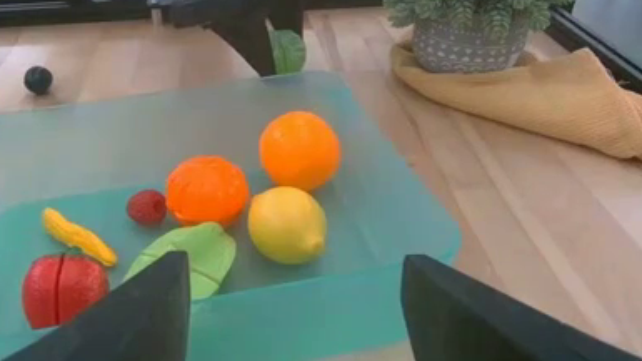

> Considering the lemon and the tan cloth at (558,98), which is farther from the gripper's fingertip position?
the tan cloth
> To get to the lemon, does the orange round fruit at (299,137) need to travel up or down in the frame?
down
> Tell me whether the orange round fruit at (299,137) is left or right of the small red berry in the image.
right
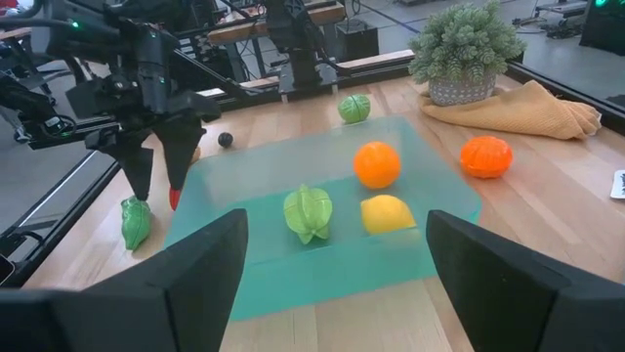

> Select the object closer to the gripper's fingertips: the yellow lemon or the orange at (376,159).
the yellow lemon
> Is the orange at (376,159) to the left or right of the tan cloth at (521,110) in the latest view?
left
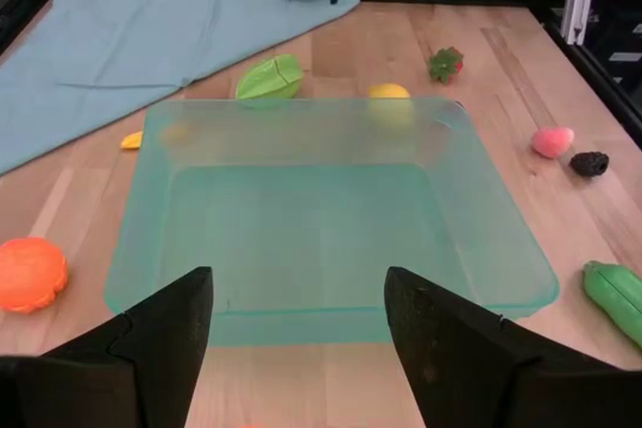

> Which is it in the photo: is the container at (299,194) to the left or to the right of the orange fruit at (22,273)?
right
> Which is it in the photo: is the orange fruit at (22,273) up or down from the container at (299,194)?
down
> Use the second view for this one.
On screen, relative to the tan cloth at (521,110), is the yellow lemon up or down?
down
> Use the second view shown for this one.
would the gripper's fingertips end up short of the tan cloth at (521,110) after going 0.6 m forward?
nope
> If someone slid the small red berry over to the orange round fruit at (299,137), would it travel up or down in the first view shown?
up
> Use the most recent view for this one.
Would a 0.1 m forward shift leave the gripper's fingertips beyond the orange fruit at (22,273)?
nope
